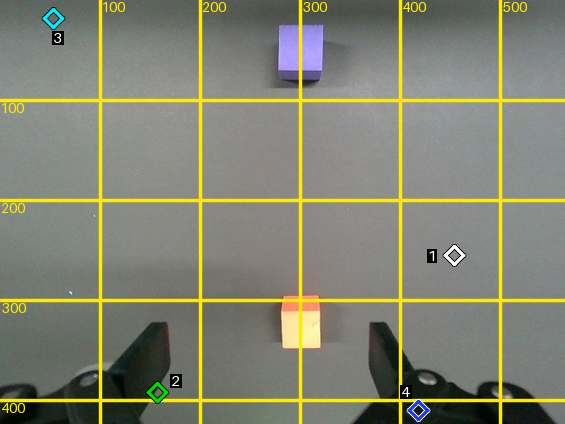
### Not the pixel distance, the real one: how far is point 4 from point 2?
26.0 inches

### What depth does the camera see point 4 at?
3.6 inches

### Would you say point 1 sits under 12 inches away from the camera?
no

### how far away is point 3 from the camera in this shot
20.8 inches

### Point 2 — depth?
24.6 inches

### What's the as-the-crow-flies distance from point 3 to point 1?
29.2 inches

